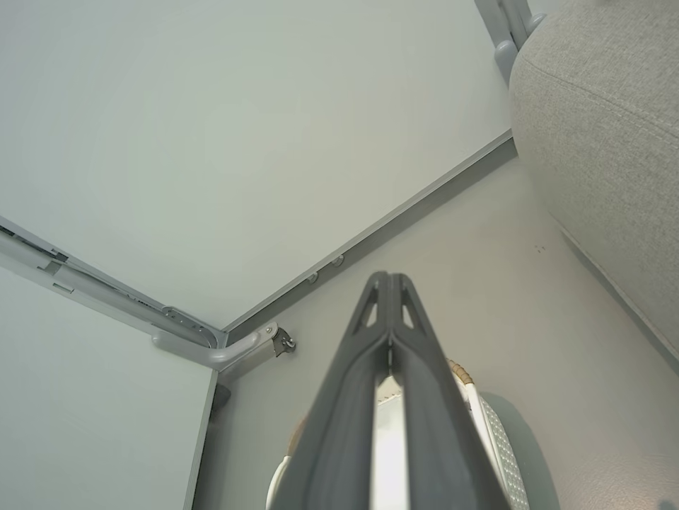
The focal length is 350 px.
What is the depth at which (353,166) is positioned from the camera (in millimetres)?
722

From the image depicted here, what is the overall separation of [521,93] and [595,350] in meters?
0.343

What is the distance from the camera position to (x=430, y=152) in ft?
2.324

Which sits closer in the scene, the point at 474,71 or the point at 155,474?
the point at 474,71

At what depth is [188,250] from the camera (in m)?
0.840

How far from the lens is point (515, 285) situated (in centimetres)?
55.9

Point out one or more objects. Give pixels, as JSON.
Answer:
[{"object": "basket", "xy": [502, 446]}]

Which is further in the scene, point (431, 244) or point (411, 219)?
point (411, 219)

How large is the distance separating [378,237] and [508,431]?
1.803 ft

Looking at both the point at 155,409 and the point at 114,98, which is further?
the point at 155,409

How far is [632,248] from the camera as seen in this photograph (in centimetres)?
24.7

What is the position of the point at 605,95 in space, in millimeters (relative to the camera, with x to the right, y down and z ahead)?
(202, -122, 240)

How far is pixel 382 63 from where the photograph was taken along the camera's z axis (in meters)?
0.602

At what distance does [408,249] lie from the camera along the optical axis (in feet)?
2.612

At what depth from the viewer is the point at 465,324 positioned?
0.585 m

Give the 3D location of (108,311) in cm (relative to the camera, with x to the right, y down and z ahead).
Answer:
(-49.5, 12.1, 79.3)

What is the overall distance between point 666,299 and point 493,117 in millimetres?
534

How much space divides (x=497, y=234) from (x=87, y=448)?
83.0cm
